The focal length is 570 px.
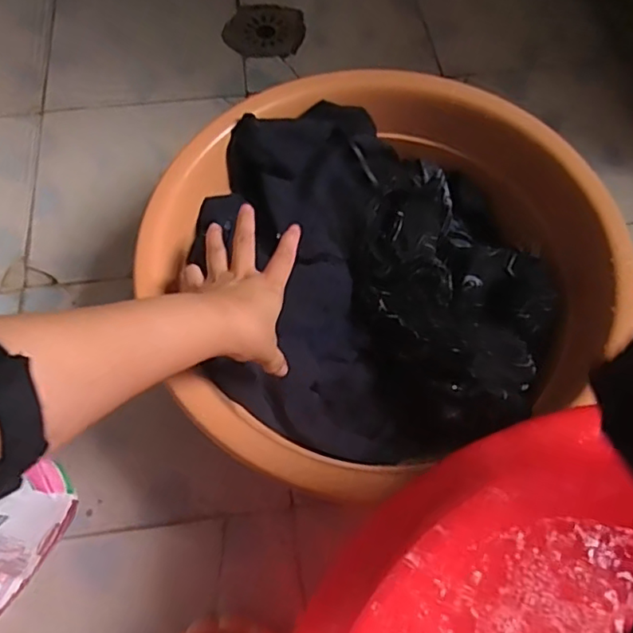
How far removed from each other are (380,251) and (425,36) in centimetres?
52.4

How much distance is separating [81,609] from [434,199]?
1.788 ft

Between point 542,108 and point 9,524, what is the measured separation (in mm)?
836

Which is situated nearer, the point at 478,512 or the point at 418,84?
the point at 478,512

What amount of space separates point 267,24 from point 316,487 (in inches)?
30.56

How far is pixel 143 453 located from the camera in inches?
23.59

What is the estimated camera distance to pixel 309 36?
0.93m

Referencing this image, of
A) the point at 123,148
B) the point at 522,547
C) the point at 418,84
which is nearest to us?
the point at 522,547

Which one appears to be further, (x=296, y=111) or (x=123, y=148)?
(x=123, y=148)

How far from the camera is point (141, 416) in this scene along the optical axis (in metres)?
0.60

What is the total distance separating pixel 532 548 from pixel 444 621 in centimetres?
10.9

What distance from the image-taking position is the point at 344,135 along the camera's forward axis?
612mm

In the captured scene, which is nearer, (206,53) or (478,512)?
(478,512)

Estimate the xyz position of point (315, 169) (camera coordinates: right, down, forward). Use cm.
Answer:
(-0.1, -15.1, 58.5)

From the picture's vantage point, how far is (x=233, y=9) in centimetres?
95.1

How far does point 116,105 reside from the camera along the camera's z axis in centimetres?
84.6

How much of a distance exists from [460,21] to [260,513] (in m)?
0.83

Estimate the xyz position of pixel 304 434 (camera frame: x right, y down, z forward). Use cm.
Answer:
(-1.1, 11.5, 55.1)

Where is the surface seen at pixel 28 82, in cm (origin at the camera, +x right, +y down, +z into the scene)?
(-43.4, -35.2, 85.5)

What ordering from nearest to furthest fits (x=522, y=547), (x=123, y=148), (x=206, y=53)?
(x=522, y=547) → (x=123, y=148) → (x=206, y=53)

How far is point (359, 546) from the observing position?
38.2 cm

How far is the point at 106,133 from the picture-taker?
818 mm

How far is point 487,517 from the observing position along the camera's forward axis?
55.3cm
